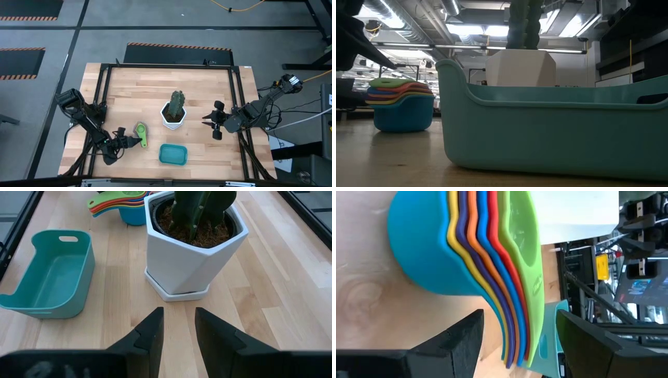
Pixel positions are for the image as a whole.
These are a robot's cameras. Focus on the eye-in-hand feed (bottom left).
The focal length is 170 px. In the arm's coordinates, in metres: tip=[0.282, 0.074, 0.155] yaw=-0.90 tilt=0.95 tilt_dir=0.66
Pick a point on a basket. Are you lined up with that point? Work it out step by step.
Basket: pixel (49, 276)
Going straight down, the gripper lands at: (169, 360)
Gap right in the picture ≈ -0.227 m
Gap up in the picture ≈ 0.140 m
Picture right, in the arm's axes = (cos(yaw), sin(yaw)) = (cos(-0.90), sin(-0.90)) = (0.622, -0.783)
Picture up, in the arm's axes = (-sin(yaw), cos(yaw)) = (0.783, 0.622)
Move = gap right · picture right + gap up · picture up = -0.227 · (0.622, -0.783) + 0.140 · (0.783, 0.622) = (-0.032, 0.265) m
Target = tip + move = (0.282, 0.074) + (-0.032, 0.265) = (0.250, 0.339) m
Distance to move = √((-0.032)² + 0.265²) = 0.267 m
Lined up (within 0.02 m)? 0.267 ≥ 0.02, so no
